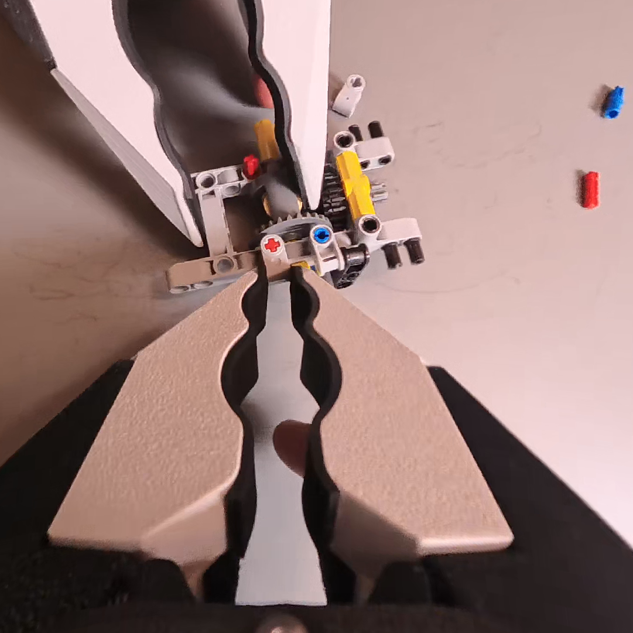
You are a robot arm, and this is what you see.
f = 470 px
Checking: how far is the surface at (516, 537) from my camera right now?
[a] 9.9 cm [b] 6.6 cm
[b] 6.6 cm
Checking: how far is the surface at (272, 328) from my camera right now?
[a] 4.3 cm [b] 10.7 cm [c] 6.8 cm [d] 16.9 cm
[d] 16.9 cm
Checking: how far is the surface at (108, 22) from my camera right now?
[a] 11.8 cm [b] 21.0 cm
[a] 11.8 cm
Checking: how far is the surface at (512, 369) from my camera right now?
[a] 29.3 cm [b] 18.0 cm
[b] 18.0 cm
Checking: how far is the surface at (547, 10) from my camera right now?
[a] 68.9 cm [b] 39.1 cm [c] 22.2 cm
[c] 22.2 cm
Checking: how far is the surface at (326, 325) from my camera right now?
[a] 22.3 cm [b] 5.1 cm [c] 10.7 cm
[c] 10.7 cm
